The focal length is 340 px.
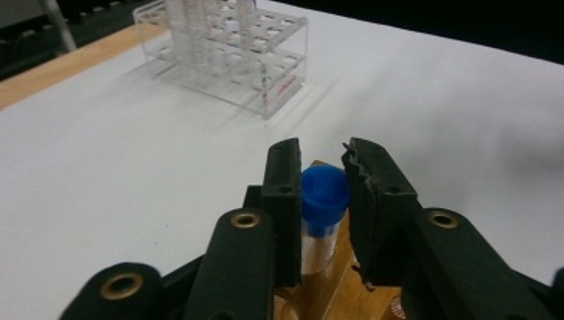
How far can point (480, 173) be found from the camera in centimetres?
27.3

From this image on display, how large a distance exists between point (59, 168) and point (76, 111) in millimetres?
83

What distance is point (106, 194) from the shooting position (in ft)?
0.85

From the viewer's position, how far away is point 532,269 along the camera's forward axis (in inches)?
8.29

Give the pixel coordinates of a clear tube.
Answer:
(323, 196)

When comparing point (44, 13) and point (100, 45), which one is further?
point (44, 13)

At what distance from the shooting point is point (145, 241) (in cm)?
22.9

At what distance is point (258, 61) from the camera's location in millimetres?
287

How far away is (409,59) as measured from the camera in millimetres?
414

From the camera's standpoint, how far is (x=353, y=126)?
31.9 cm

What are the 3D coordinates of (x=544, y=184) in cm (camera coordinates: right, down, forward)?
(21.2, 1.9, 26.4)

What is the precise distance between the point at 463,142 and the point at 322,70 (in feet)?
0.57

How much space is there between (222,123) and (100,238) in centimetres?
14.3

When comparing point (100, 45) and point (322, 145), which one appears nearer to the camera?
point (322, 145)

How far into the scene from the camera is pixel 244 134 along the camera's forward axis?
310 mm

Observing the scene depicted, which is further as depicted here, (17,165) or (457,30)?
(457,30)

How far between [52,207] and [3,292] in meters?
0.06

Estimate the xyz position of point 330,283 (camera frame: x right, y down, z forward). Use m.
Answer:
(0.015, 0.039, 0.107)
